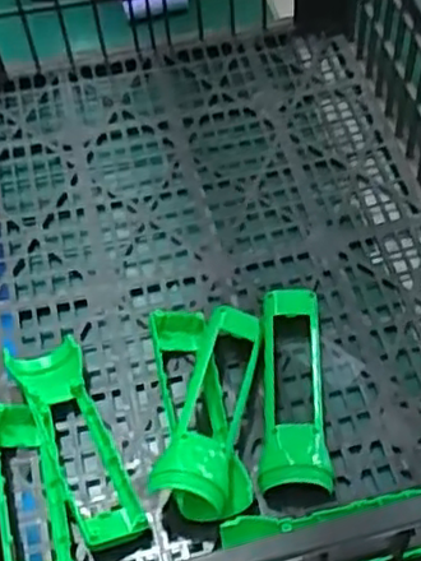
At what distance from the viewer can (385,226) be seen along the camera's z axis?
65.5 cm

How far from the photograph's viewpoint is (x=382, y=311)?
610mm

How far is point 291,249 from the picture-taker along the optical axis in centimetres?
65.1

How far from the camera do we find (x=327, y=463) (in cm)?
52.4

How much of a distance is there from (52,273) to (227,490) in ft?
0.83

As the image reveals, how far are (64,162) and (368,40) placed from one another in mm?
298

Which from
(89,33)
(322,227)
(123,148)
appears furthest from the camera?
(89,33)

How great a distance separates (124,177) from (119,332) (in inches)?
6.36

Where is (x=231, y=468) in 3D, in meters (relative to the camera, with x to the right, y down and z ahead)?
(0.014, 0.124, 0.511)

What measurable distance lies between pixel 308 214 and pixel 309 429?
211mm

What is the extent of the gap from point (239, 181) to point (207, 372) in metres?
0.21

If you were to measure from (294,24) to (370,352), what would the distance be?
37.3 cm

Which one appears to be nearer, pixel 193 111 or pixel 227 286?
pixel 227 286

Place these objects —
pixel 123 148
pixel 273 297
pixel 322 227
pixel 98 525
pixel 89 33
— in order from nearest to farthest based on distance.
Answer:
pixel 98 525, pixel 273 297, pixel 322 227, pixel 123 148, pixel 89 33

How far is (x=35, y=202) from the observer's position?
2.328 feet

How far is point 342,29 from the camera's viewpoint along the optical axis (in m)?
0.80

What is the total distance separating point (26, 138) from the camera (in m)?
0.75

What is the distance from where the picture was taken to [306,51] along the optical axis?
2.594 feet

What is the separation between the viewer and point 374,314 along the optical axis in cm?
60.9

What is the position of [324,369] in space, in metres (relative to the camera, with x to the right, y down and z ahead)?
(0.086, 0.066, 0.584)

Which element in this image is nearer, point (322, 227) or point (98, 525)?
point (98, 525)

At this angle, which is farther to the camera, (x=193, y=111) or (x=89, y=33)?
(x=89, y=33)

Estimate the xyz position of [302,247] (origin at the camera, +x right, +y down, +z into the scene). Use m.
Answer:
(0.076, -0.026, 0.651)
